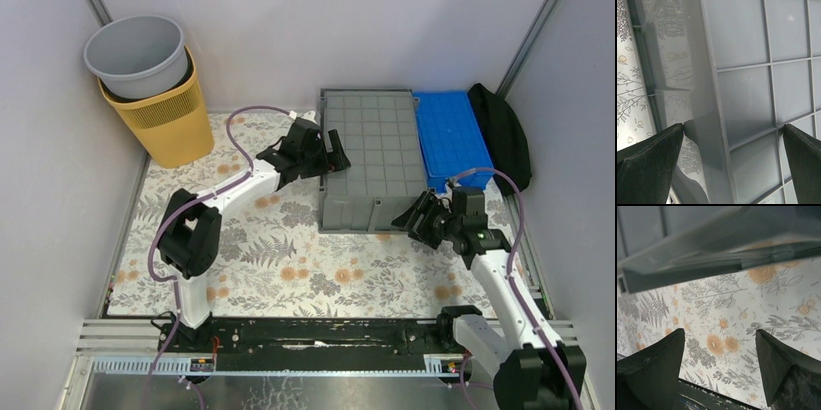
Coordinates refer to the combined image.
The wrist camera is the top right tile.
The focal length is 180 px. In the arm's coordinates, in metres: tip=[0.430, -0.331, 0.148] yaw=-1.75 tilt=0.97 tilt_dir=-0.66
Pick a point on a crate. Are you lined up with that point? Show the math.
Crate: at (793, 72)
Going straight down, the gripper lands at: (733, 126)
Offset right in the image ~ 0.038 m
Offset up in the image ~ 0.044 m
Image right, in the arm's axes = (cos(yaw), sin(yaw)) = (cos(-1.75), sin(-1.75)) = (-0.178, -0.984)
Image up, in the arm's axes = (-sin(yaw), cos(yaw)) = (0.984, -0.178)
Move = offset right * image right + offset up * image up = 0.038 * (-0.178, -0.984) + 0.044 * (0.984, -0.178) = (0.037, -0.045) m
New position = tip + move = (0.430, -0.331) + (0.037, -0.045) = (0.467, -0.376) m
Distance to move = sqrt(0.037**2 + (-0.045)**2) = 0.058 m
Lined up (within 0.02 m)? 0.058 >= 0.02, so no
